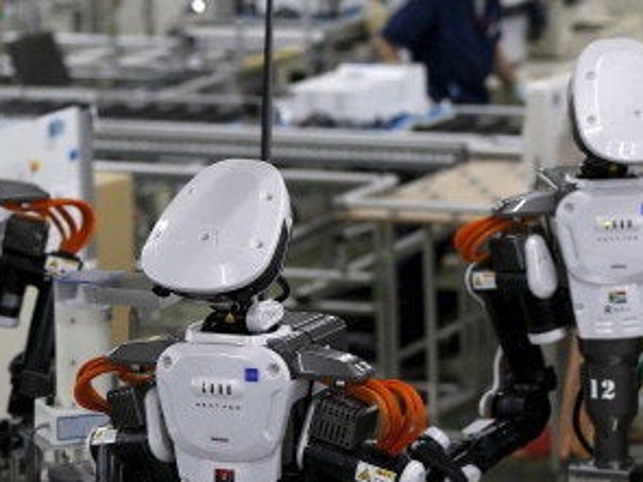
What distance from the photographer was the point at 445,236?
16683 millimetres

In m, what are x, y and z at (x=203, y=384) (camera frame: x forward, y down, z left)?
(7.78, 0.26, 0.22)

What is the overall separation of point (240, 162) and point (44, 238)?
1.89 m

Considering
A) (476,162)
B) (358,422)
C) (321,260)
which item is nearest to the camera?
(358,422)

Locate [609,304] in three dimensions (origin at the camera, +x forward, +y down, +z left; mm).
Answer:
(9701, 145, -660)

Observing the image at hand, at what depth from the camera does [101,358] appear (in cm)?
848

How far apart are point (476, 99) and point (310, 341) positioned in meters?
9.03

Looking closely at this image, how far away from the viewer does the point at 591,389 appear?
9891 mm

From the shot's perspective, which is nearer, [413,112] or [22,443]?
[22,443]

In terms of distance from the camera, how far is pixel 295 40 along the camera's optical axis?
1910 cm

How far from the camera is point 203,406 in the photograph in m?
7.81

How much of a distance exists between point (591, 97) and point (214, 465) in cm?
214

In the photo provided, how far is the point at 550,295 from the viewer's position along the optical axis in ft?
32.1

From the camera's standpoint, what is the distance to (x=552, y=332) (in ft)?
32.4

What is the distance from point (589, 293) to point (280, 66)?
9.07 meters

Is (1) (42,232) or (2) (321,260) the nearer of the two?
(1) (42,232)

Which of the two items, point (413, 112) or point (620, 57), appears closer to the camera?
point (620, 57)

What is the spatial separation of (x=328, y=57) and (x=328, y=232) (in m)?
3.43

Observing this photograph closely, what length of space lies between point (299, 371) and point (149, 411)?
0.38 metres

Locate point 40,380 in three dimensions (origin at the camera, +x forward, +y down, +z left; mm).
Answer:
(9988, 330, 665)

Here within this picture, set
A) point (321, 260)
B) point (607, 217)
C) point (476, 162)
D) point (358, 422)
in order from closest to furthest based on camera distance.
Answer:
1. point (358, 422)
2. point (607, 217)
3. point (476, 162)
4. point (321, 260)

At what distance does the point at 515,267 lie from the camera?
9772mm

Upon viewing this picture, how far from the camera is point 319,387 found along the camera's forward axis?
26.1 ft
